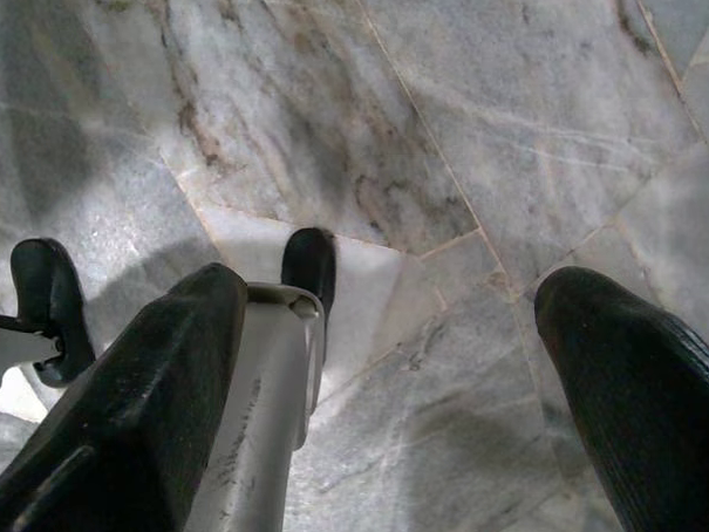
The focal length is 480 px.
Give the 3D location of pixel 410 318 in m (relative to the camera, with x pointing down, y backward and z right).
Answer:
(0.073, -0.665, 0.078)

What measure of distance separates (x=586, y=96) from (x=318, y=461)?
2.076 feet

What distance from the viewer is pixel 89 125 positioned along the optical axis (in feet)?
1.992

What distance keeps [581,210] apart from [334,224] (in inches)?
13.75

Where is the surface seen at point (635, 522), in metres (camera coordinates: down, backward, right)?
(0.038, -0.071, 0.042)

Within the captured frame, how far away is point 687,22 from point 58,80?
838 mm

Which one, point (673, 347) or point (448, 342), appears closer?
point (673, 347)

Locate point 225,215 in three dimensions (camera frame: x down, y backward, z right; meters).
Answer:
(-0.068, -0.634, -0.172)

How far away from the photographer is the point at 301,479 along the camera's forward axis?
687mm

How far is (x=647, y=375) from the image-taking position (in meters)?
0.067

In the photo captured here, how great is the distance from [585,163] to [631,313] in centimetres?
66.8

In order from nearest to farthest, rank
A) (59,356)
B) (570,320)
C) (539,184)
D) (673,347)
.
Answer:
(673,347), (570,320), (59,356), (539,184)

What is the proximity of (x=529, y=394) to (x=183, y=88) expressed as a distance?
64.1cm

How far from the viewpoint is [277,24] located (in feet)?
2.009

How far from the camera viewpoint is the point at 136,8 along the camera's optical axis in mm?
598

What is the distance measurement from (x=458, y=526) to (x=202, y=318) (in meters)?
0.778

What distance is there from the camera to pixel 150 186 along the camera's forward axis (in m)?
0.622

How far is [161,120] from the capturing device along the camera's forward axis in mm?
615

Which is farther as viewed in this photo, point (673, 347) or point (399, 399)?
point (399, 399)

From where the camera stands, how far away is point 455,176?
2.126 ft

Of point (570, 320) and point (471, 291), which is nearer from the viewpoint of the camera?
point (570, 320)

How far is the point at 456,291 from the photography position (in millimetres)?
665

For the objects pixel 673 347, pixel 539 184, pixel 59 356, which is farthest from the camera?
pixel 539 184
